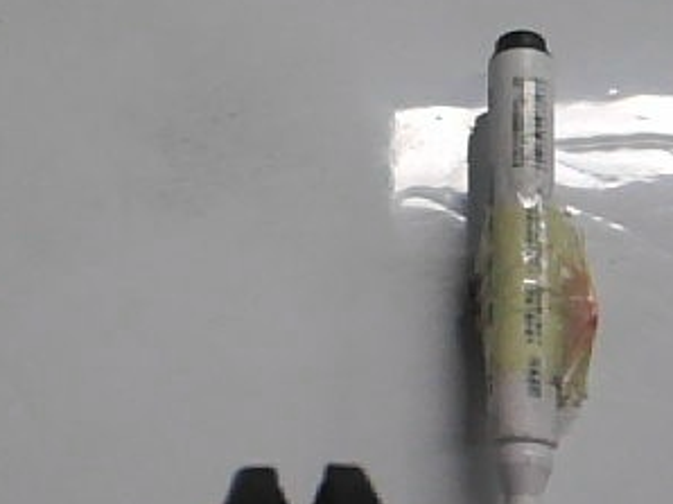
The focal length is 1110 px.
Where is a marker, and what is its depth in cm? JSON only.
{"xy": [531, 270], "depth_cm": 25.5}
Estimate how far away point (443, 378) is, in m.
0.274
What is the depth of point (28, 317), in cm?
28.1
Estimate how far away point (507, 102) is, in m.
0.271
